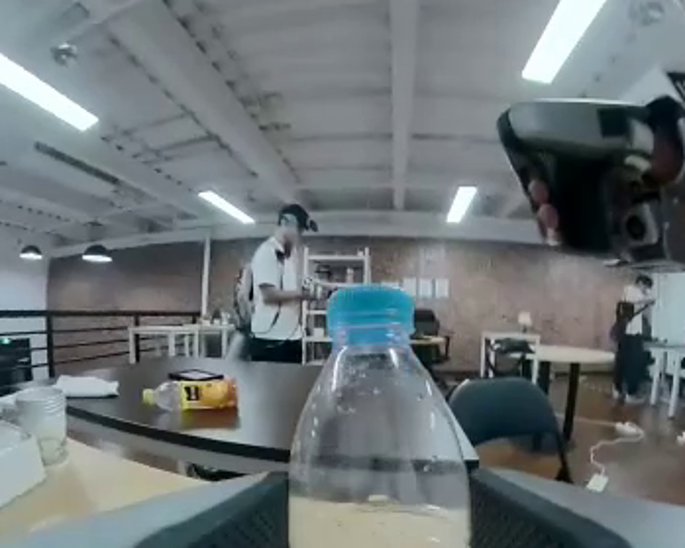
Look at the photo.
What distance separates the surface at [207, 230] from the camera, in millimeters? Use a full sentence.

The surface at [207, 230] lies at roughly 5061 millimeters from the camera.

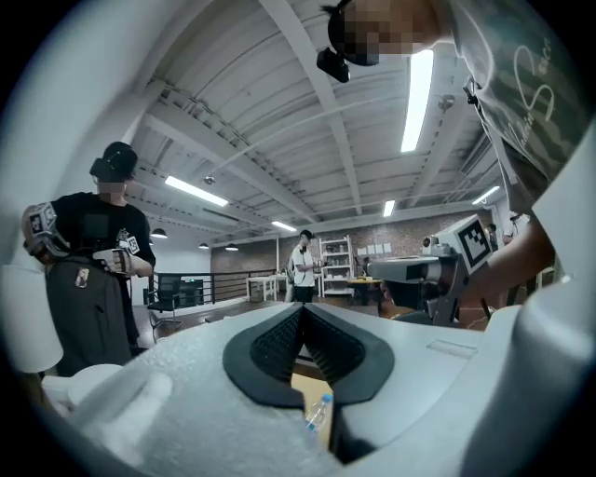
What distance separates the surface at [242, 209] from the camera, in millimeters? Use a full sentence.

The surface at [242, 209] lies at roughly 4294 millimeters from the camera.

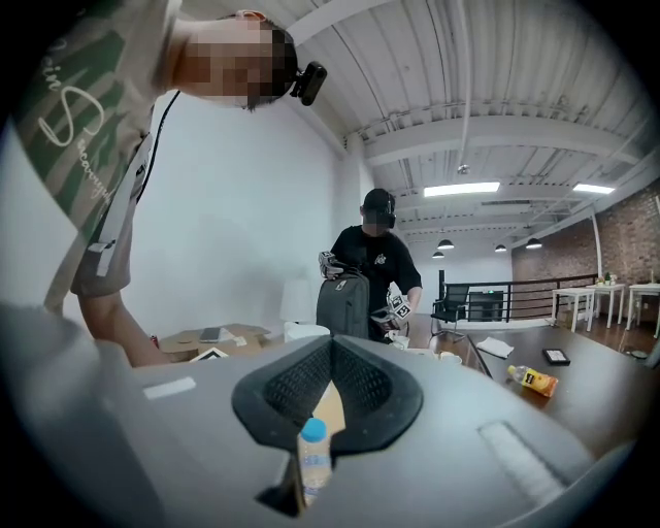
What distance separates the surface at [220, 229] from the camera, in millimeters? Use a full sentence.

The surface at [220, 229] lies at roughly 651 millimeters from the camera.

